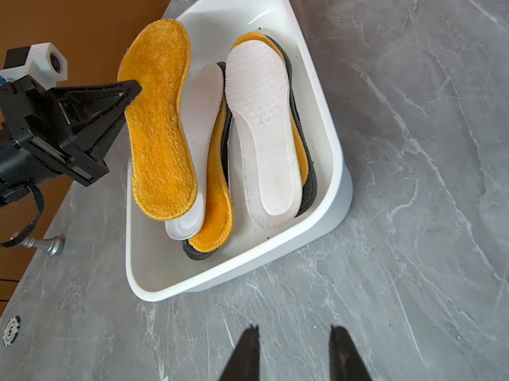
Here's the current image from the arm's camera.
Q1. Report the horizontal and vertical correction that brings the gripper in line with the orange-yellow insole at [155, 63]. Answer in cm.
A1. left: 15.4 centimetres, then up: 1.6 centimetres

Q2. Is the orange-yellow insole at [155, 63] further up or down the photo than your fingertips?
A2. up

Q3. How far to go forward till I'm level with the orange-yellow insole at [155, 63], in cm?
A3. 30.0 centimetres

